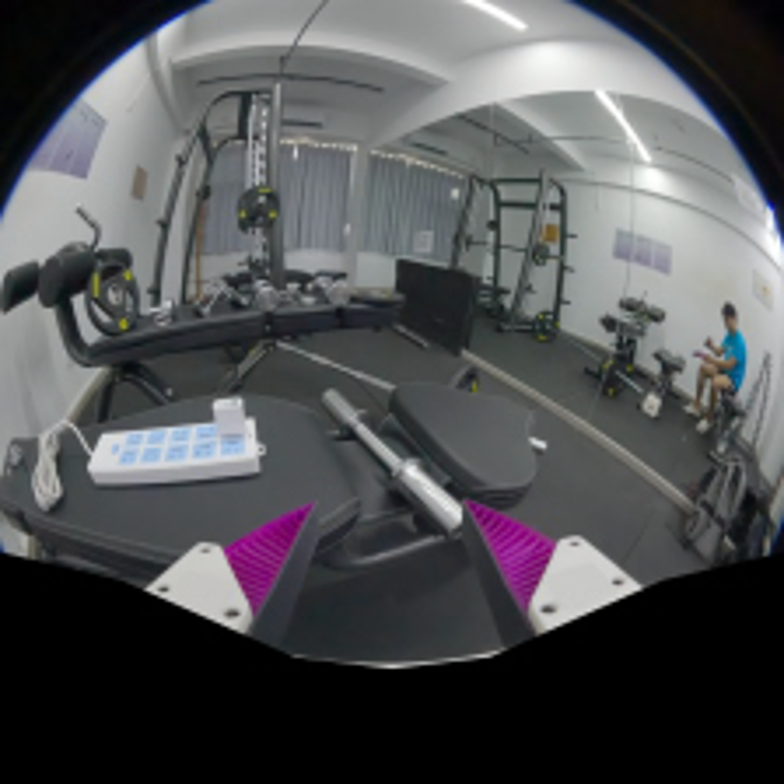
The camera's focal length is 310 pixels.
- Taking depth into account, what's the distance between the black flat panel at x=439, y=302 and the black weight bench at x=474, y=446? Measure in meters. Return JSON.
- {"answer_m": 2.40}
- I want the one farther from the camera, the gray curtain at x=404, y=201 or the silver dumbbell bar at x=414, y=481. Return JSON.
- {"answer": "gray curtain"}
